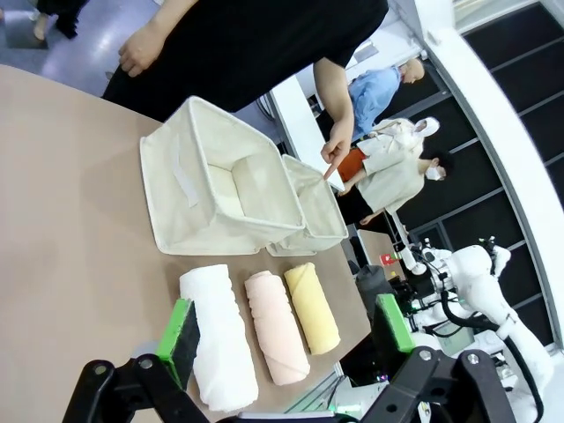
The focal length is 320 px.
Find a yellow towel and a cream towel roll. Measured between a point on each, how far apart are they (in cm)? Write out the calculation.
Yellow towel: pixel (314, 313), depth ≈ 69.5 cm
Cream towel roll: pixel (277, 330), depth ≈ 54.6 cm
Offset in the image plane ≈ 8.3 cm
Depth offset = 69.5 - 54.6 = 14.9 cm
Distance = √(offset in the image plane² + depth offset²) = √(8.3² + 14.9²) = 17.1 cm
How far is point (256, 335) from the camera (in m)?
0.56
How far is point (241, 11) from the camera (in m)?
0.52
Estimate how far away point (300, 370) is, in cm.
52.2
